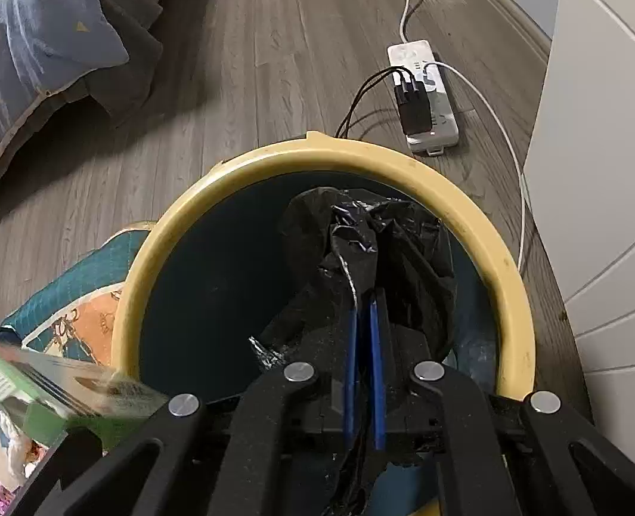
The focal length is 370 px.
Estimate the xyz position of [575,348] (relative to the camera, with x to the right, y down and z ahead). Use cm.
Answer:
(29.7, 11.7, 34.5)

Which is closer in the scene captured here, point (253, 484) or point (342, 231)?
point (253, 484)

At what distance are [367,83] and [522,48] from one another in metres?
0.289

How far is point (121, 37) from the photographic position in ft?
2.110

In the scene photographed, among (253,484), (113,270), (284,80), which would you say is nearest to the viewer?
(253,484)

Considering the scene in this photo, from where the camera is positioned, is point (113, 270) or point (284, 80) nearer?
point (113, 270)

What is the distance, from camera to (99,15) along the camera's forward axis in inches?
20.28

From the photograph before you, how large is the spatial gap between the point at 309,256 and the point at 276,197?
0.118 m

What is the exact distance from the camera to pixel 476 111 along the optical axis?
19.35 inches

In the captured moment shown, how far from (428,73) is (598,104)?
1.229ft

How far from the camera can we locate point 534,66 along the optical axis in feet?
1.548

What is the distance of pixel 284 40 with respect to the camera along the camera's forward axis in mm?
703

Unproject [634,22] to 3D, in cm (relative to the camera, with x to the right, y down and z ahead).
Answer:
(16.8, -12.2, 10.8)

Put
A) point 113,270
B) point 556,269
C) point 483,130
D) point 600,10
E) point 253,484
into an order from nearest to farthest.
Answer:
point 253,484 → point 600,10 → point 113,270 → point 556,269 → point 483,130

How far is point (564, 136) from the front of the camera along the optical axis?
25.5cm

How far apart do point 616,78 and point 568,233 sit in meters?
0.192

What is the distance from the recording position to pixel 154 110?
2.528ft

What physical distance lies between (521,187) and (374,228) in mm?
388

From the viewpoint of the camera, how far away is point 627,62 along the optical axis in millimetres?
132

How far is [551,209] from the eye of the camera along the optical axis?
0.335 metres

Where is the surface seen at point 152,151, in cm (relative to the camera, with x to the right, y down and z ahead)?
(-36.3, -21.6, 71.3)

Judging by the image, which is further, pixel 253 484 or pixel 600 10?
pixel 600 10

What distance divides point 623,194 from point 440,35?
0.534 meters
